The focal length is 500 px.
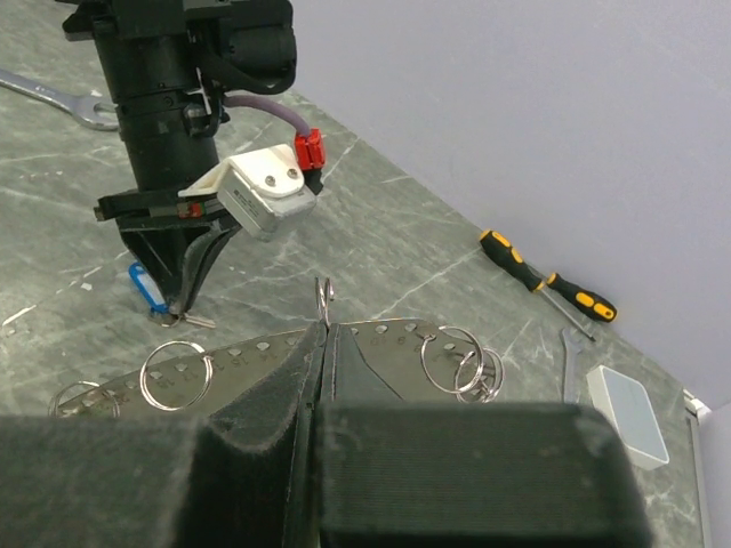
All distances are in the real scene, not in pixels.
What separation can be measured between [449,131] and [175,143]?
441 millimetres

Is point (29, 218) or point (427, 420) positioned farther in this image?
point (29, 218)

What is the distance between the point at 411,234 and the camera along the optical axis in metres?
0.619

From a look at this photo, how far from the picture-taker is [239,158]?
0.874ft

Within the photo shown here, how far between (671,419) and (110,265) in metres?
0.661

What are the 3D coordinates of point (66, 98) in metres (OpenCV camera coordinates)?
(-0.302, -0.177, 0.487)

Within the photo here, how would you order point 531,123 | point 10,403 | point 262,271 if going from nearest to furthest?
point 10,403 → point 262,271 → point 531,123

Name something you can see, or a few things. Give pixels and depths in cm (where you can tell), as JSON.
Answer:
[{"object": "blue-headed key", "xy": [150, 288], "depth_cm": 39.0}, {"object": "keyring", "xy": [208, 367]}]

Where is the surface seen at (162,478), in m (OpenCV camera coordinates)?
(-0.013, 0.013, 0.032)

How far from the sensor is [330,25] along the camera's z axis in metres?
0.664

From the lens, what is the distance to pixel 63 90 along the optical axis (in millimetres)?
497

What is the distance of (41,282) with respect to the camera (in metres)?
0.358

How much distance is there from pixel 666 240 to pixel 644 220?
36mm

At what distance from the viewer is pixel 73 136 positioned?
0.465 metres

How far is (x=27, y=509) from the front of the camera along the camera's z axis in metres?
0.030

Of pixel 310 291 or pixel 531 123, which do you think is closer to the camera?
pixel 310 291

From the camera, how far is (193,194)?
0.290m

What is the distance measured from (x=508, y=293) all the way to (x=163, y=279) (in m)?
0.427
